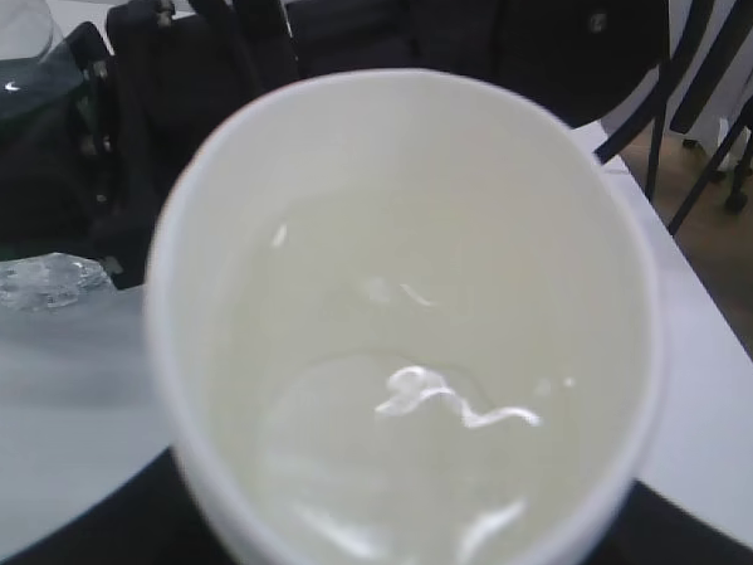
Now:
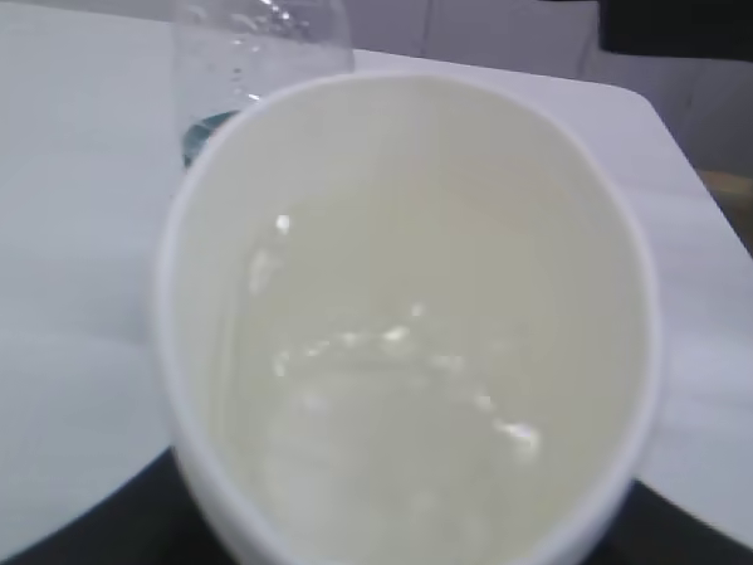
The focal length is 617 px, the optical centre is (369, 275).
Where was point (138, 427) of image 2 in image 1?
[11, 439]
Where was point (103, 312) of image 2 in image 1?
out of view
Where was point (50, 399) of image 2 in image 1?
out of view
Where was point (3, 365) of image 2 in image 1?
out of view
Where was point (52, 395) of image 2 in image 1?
out of view
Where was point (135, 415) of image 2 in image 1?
[7, 427]
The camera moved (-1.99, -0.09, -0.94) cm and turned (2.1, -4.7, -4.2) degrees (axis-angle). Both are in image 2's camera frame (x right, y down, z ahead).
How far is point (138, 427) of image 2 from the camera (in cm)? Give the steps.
Same point in image 1: (11, 439)
Lens distortion: small
With the camera's turn undone = (11, 439) rotated by (-2.1, 4.7, 4.2) degrees = (61, 432)
Parallax in x = 61 - 138 = -77 px
Pixels from centre = 61 - 369 = -308 px
Depth = (focal length * move right - pixels from centre * move ahead) / parallax = (617 * (-1.99) - (-308) * (-0.94)) / (-77) = (-1227.83 - 289.52) / (-77) = -1517.35 / (-77) = 19.7 cm
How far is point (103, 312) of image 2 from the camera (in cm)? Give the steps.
Same point in image 1: out of view, so can't triangulate
Depth ≈ 24.3 cm
